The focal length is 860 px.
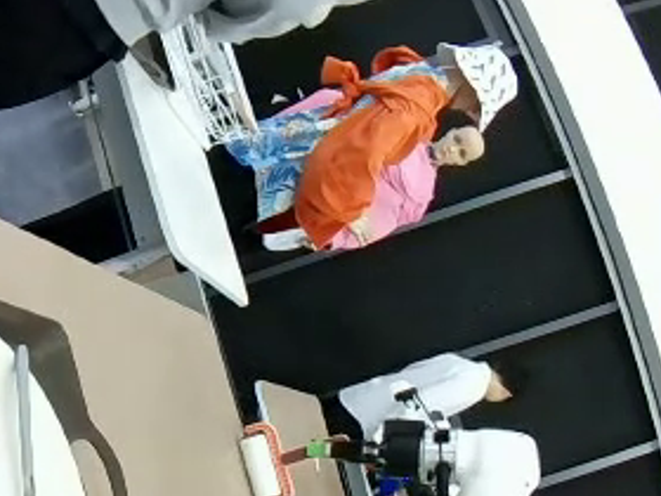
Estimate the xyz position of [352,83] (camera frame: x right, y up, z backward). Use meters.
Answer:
(0.070, 0.449, -2.336)

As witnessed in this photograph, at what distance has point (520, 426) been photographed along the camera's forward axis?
15.122 feet

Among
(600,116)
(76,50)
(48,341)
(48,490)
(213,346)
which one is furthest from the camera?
(600,116)

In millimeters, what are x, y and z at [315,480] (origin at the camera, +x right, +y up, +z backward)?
(-35, -690, -2499)

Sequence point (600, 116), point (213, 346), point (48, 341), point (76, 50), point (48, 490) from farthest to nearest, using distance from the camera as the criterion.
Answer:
point (600, 116), point (213, 346), point (76, 50), point (48, 341), point (48, 490)

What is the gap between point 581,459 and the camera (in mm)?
4528

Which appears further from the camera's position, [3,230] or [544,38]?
[544,38]

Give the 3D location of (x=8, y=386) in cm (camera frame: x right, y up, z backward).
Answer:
(-22.6, -9.6, -56.9)

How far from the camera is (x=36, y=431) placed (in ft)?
1.930

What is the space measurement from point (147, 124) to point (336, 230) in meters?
0.859

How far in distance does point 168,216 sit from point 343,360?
3.423m

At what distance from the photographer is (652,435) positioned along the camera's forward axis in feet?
14.750

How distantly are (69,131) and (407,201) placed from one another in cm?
146.9

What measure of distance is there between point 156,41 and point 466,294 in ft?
10.892

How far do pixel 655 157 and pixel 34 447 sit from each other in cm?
462.7

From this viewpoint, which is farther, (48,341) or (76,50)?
(76,50)

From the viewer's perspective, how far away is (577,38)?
4.848m

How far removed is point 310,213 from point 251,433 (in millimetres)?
961

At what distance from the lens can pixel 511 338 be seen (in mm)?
4690

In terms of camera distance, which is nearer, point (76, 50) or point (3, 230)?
point (3, 230)

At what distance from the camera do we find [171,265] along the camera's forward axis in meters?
1.644

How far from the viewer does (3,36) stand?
1.087 m

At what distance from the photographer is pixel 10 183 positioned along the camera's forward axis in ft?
8.375
